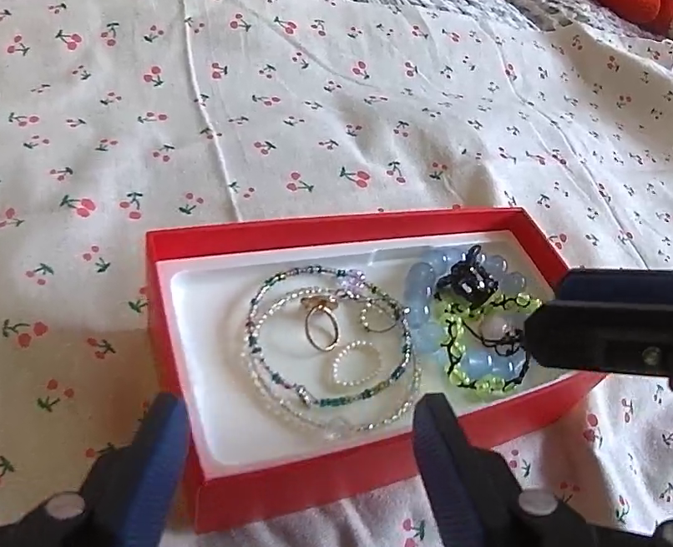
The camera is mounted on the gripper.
the spot at pixel (136, 355)/the spot at pixel (184, 337) closer to camera = spot at pixel (184, 337)
the spot at pixel (336, 351) distance from viewpoint (mm) = 181
Euclidean the spot at pixel (83, 296)–the spot at pixel (347, 110) (mm) = 217
distance camera to the spot at pixel (347, 110) (mm) = 337
depth at the spot at pixel (586, 373) (mm) = 178
depth order the spot at pixel (203, 55) vs the spot at pixel (83, 296) - farther = spot at pixel (203, 55)
